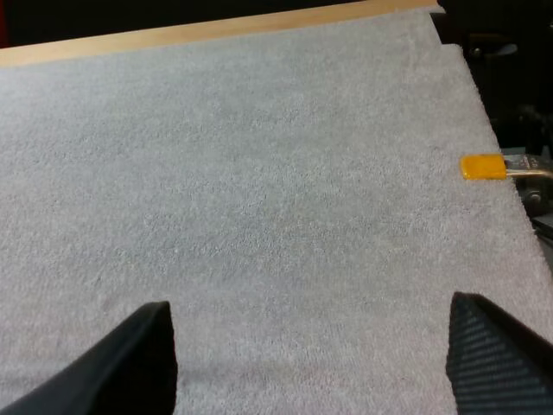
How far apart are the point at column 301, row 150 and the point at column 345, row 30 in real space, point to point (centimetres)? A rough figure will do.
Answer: It comes to 23 centimetres.
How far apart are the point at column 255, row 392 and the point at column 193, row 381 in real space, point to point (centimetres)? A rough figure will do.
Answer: It comes to 4 centimetres.
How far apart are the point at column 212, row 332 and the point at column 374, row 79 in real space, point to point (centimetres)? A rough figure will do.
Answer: It comes to 35 centimetres.
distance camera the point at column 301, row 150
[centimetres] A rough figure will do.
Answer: Depth: 51 centimetres.
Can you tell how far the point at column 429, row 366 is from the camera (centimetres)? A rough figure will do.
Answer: 34 centimetres from the camera.
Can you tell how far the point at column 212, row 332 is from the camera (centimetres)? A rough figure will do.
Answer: The depth is 38 centimetres.
